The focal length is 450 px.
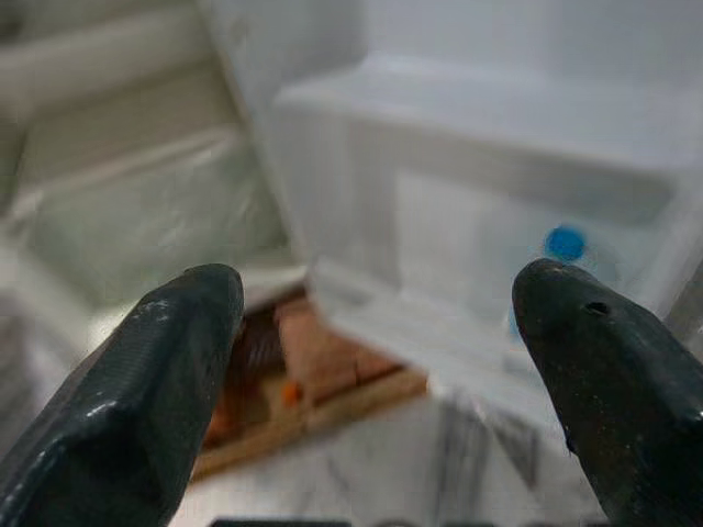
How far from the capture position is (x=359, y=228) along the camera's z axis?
1.832ft

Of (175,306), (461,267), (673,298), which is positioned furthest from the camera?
(461,267)

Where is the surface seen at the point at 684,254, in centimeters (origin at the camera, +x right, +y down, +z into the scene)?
(19.0, -0.7, 25.4)

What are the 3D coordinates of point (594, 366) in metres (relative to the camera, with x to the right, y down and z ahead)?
(0.039, 0.016, 0.072)

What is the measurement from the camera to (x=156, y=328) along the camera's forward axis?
66mm

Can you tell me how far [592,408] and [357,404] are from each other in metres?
0.80

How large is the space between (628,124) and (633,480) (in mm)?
258

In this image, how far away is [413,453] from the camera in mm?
823

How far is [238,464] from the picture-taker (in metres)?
0.84

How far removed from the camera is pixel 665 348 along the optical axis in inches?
2.52

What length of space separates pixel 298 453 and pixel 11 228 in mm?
597

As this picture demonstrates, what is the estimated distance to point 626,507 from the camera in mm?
66

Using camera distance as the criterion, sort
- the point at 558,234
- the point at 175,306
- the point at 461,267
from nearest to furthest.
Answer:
the point at 175,306 → the point at 558,234 → the point at 461,267

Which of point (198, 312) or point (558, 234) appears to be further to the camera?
point (558, 234)

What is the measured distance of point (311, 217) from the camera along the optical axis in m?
0.51

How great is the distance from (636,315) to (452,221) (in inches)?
15.61

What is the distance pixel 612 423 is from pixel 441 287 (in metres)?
0.48

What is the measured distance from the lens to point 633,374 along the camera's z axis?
0.06 meters

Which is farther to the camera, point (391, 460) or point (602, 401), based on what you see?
point (391, 460)

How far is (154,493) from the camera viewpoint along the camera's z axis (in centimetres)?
6.4

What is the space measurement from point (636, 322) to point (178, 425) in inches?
2.83

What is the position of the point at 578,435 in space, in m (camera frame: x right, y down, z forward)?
(0.039, 0.030, 0.078)

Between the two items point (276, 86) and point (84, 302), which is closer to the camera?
point (276, 86)
